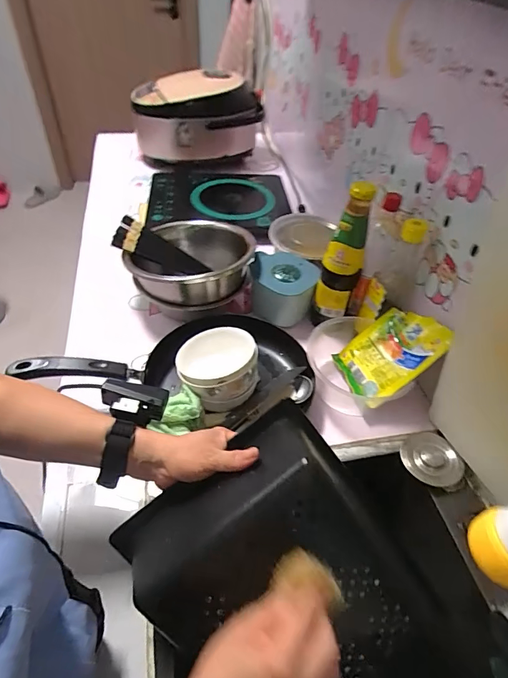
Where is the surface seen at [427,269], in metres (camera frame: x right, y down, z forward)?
(0.263, -0.105, 0.616)

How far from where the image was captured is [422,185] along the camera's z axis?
610mm

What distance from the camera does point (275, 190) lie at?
101.8cm

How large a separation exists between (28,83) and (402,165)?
7.573 feet

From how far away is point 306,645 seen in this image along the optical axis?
0.304 metres

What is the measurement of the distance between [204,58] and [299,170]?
44.05 inches

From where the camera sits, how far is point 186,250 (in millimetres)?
802

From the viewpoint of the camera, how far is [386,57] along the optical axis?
743 mm

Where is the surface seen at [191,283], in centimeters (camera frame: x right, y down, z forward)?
(-9.9, -8.8, 64.1)

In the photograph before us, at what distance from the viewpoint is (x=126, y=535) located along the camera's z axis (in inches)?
16.44

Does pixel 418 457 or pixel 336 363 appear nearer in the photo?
pixel 418 457

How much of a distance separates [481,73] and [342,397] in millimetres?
457

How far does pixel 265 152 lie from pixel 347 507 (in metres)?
1.192

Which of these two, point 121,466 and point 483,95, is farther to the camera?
point 483,95

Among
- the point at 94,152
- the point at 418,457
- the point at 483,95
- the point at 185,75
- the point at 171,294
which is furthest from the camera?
the point at 94,152

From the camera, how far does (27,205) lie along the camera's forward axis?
2.340m

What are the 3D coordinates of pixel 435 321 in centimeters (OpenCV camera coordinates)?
(26.5, -2.5, 59.3)

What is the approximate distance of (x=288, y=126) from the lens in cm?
128.8

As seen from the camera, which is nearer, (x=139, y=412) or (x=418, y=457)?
(x=139, y=412)

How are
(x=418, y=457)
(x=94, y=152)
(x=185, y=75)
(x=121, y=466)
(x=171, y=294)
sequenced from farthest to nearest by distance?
(x=94, y=152)
(x=185, y=75)
(x=171, y=294)
(x=418, y=457)
(x=121, y=466)

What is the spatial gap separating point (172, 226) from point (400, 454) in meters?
0.569

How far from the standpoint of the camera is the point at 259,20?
1.144 meters

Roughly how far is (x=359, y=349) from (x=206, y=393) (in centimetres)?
26.4
